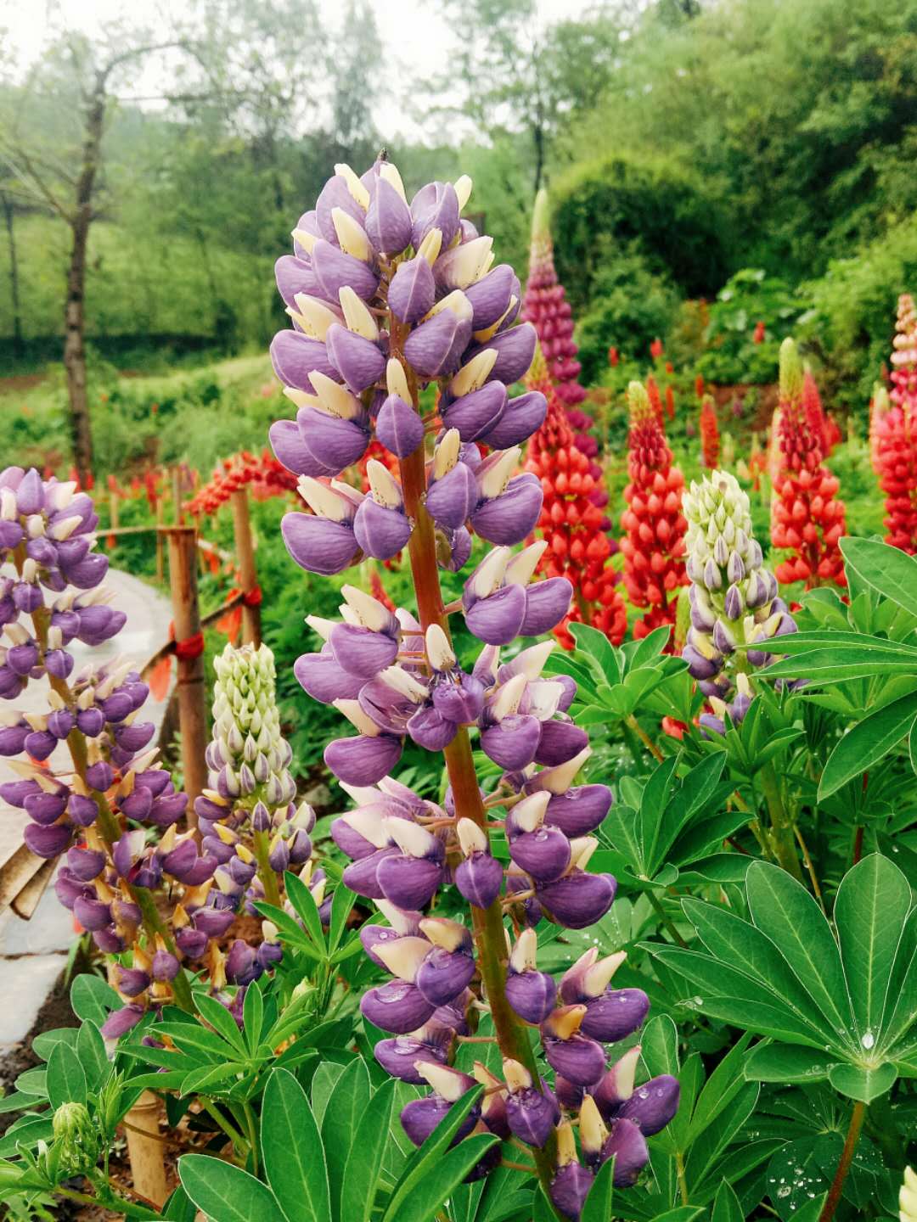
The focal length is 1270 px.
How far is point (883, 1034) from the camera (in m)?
1.015
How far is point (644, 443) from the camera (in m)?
1.873
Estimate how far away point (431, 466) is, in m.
1.025
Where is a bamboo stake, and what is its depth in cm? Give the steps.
Position in the image: (188, 664)
Edges: (180, 527), (194, 825)
Apparent size = sqrt((194 - 180)^2 + (825 - 527)^2) = 298 px
Actual size ≈ 45.0 cm
Depth = focal length * actual size / apparent size = 1270 * 45.0 / 298 = 191.8 cm
